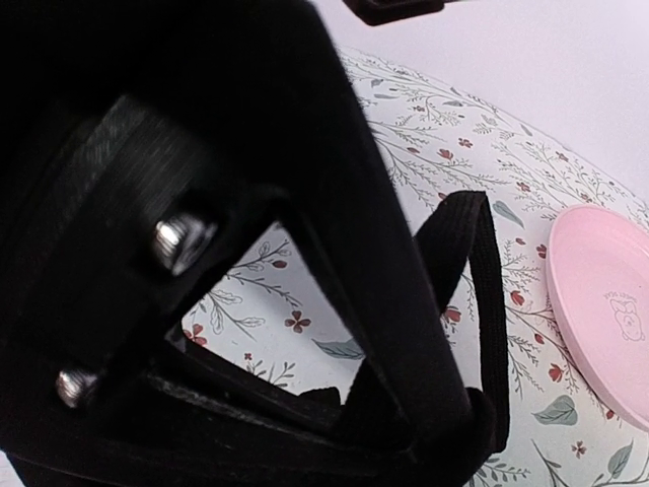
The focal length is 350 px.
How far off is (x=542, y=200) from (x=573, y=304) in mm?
118

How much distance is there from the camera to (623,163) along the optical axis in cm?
31.6

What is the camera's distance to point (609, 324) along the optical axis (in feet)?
0.604

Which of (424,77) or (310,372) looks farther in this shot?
(424,77)

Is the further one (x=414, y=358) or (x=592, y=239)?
(x=592, y=239)

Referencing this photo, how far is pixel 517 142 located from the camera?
33.9 cm

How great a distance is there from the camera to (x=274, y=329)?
0.172m

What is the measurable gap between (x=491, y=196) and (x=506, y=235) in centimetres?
4.5

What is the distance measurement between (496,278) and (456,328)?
0.091 m

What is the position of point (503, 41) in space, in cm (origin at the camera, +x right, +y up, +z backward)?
(22.1, 25.0, -34.1)

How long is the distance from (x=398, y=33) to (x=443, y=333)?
0.498 m

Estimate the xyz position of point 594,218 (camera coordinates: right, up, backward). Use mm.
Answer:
(228, 20, -232)

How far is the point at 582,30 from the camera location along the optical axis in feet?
0.879

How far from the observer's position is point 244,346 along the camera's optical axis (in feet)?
0.536

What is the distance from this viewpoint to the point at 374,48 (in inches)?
18.04

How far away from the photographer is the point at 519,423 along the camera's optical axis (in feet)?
0.475

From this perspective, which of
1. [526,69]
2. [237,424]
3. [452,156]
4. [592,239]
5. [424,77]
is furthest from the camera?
[424,77]
